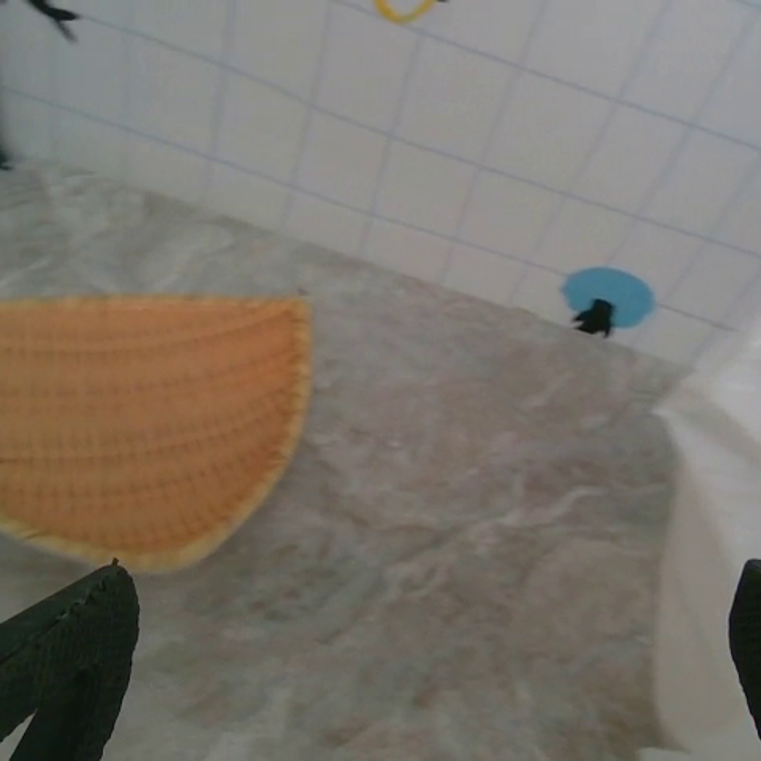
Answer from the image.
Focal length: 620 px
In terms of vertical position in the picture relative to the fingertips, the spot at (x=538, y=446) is further up.
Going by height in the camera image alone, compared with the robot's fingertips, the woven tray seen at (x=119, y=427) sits higher.
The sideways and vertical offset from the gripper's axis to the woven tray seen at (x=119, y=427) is 17.1 centimetres to the left and 10.5 centimetres down.
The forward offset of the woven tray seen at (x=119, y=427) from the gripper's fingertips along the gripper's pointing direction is 22.1 centimetres.
